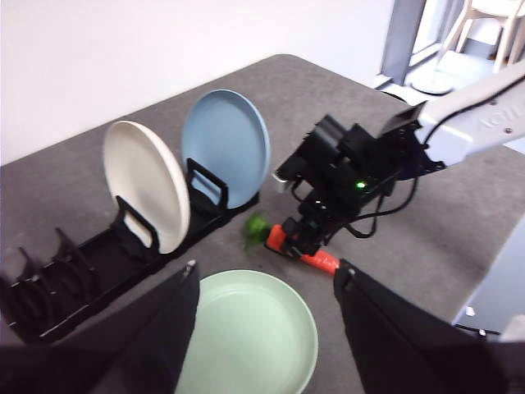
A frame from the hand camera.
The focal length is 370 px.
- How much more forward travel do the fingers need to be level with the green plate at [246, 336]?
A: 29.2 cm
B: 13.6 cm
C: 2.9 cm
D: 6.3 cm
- A
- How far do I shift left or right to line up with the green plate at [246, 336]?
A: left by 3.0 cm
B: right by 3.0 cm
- A
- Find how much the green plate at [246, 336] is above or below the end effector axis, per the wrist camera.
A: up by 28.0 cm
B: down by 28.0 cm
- B
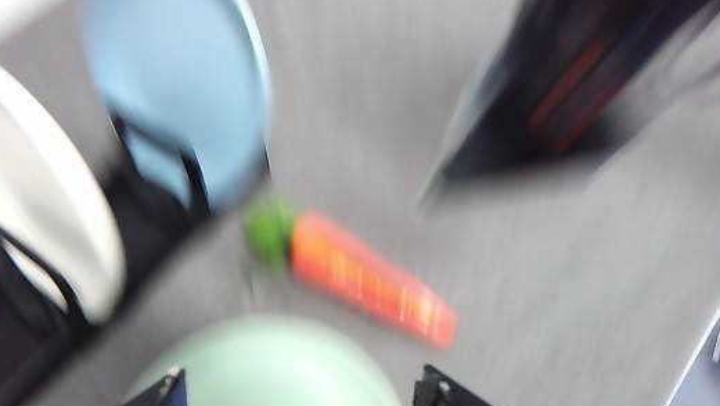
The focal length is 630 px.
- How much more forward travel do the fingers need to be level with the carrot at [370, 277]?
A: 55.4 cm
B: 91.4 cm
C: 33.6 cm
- C
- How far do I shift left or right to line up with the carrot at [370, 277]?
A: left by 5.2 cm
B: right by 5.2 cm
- B
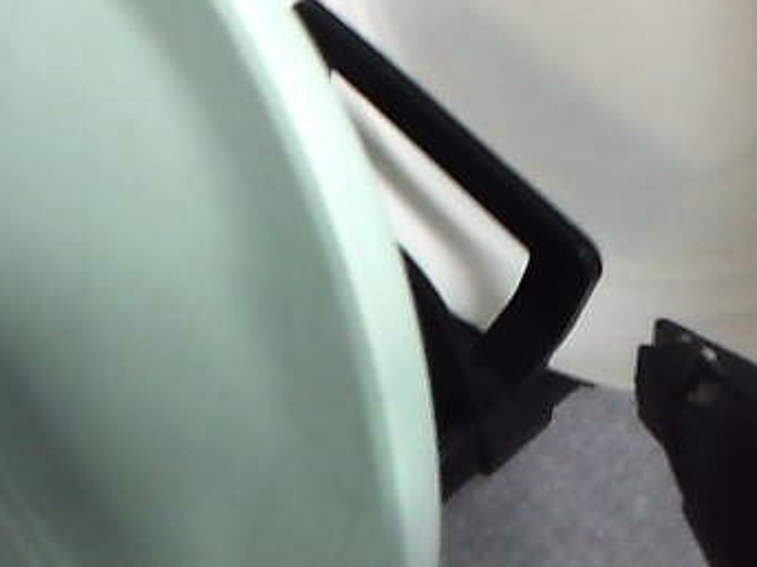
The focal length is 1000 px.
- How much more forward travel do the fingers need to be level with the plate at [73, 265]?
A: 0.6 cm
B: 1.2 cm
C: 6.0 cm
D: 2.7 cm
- C
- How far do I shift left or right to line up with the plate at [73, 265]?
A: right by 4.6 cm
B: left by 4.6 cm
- B
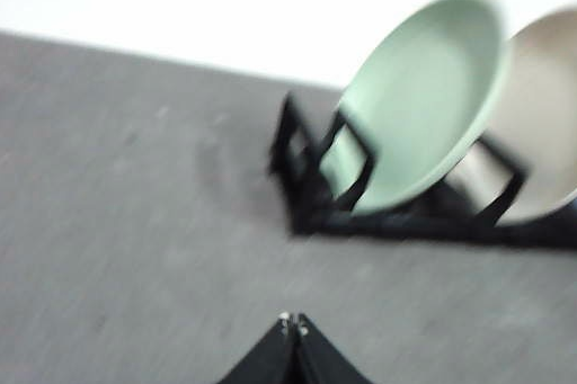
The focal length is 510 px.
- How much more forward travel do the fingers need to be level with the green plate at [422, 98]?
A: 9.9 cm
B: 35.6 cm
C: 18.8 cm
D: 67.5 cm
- B
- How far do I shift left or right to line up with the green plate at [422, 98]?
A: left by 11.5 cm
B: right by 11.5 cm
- B
